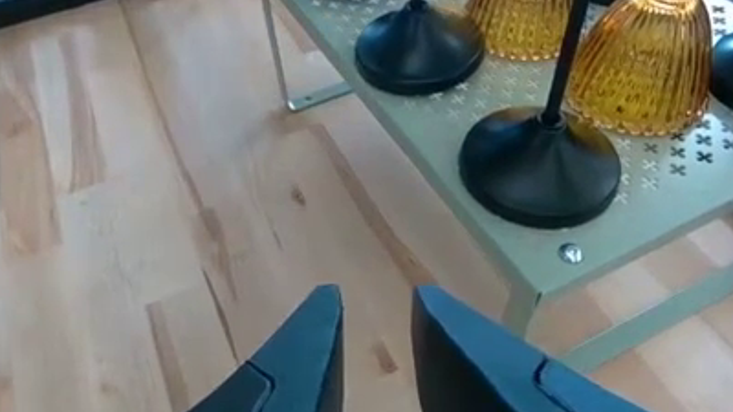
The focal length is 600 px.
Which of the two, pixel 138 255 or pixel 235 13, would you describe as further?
pixel 235 13

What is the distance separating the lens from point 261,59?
0.560m

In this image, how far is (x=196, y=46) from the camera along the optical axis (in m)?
0.578

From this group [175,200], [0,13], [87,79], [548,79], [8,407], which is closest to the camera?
[548,79]

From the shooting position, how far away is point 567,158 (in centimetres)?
25.1

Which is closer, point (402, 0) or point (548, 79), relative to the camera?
point (548, 79)

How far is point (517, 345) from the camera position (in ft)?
0.268

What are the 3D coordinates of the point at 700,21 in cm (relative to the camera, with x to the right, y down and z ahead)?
(14.5, -8.1, 26.8)

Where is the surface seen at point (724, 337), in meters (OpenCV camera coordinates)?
(0.214, 0.079, 0.365)

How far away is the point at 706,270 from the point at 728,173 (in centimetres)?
15.2

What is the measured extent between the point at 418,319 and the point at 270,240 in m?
0.330

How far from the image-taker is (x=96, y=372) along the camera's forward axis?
358 millimetres

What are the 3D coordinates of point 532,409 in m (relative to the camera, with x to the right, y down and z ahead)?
(0.018, 0.022, 0.065)

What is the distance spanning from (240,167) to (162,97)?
123 millimetres

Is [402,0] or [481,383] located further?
[402,0]

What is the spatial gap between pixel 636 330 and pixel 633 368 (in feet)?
0.088

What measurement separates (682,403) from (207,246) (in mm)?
312

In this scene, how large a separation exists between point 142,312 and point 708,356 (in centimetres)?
35.1

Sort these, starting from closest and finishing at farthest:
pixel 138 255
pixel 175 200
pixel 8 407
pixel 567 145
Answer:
pixel 567 145, pixel 8 407, pixel 138 255, pixel 175 200

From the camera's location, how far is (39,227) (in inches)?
17.08

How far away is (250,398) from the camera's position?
0.211 feet

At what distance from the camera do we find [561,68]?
22.9cm

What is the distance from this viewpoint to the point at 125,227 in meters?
0.432
